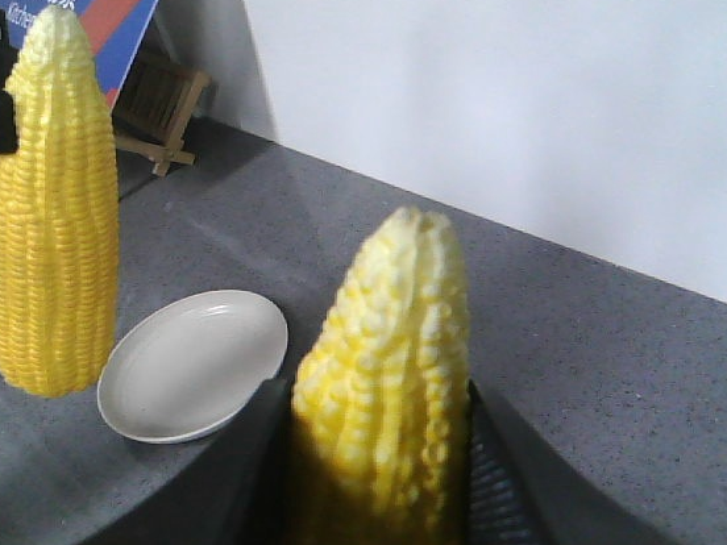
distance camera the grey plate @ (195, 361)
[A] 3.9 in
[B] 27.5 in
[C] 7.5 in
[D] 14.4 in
[B] 27.5 in

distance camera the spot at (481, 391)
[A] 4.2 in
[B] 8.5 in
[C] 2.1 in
[A] 4.2 in

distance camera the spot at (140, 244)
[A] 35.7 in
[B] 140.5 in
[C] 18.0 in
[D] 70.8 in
[A] 35.7 in

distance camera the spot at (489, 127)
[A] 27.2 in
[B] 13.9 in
[A] 27.2 in

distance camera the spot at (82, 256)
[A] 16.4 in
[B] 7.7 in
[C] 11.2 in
[C] 11.2 in

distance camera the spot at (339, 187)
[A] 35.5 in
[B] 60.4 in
[A] 35.5 in

